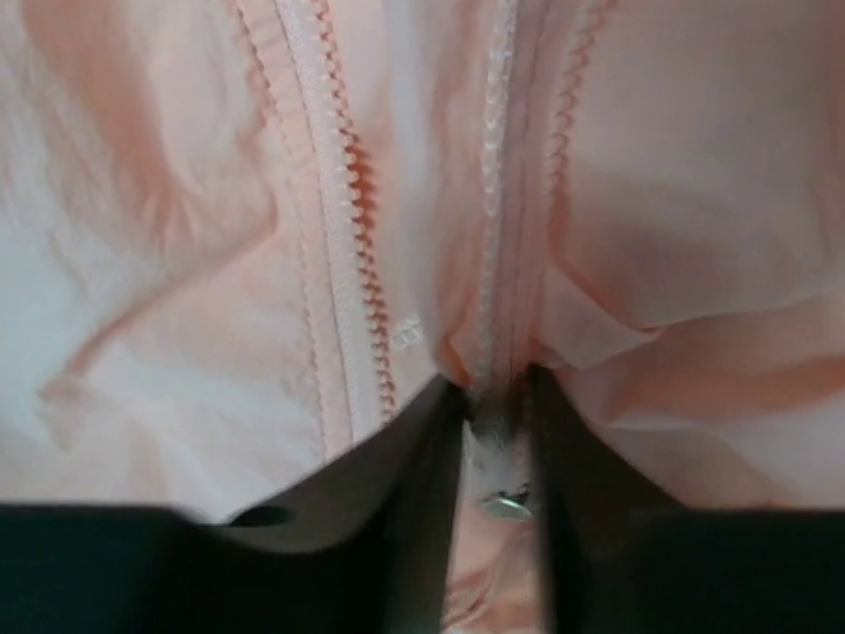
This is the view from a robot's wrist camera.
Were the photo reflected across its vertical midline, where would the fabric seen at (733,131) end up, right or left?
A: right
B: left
B

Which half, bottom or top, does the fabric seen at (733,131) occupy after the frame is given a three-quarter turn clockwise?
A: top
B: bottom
A

